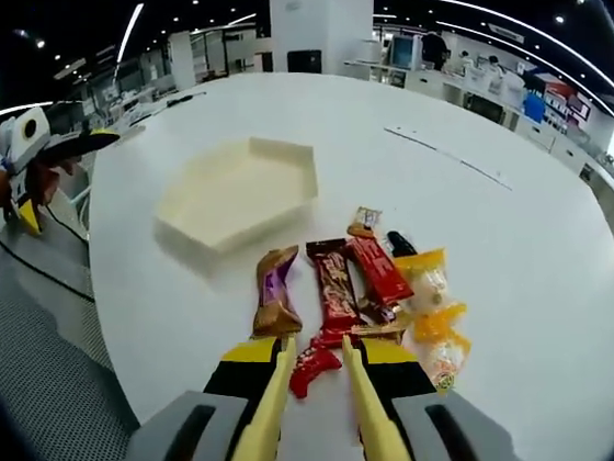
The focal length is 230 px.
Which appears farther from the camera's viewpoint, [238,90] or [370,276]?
[238,90]

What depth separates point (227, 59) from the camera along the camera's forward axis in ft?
15.315

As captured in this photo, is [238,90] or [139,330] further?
[238,90]

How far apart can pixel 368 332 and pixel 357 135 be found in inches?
14.84

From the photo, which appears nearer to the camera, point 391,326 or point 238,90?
point 391,326

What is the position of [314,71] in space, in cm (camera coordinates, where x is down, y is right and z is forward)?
(-195.6, 5.6, 237.5)

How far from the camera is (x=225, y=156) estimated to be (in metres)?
0.337

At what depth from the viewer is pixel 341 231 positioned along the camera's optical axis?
240mm

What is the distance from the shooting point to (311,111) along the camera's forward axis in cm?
54.3

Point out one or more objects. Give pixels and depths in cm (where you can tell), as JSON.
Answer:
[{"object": "small red snack packet", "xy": [314, 371], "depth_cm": 13.5}, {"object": "white table", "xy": [500, 250], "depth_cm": 20.6}, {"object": "purple packet", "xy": [275, 294], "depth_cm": 16.5}, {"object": "thin strip", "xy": [468, 166], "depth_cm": 34.4}, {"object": "grey mesh chair", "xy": [40, 349]}, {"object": "cream hexagonal tray", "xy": [237, 190], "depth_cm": 29.4}]

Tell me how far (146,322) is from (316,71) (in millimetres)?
3020

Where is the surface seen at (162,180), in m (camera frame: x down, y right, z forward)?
(-0.090, -0.256, 0.347)

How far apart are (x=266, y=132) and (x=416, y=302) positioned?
42.3 cm

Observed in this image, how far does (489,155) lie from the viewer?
0.389 meters

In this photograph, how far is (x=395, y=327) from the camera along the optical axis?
151 millimetres

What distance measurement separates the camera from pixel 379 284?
0.551 feet

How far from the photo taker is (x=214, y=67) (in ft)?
15.692

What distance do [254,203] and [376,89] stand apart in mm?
817
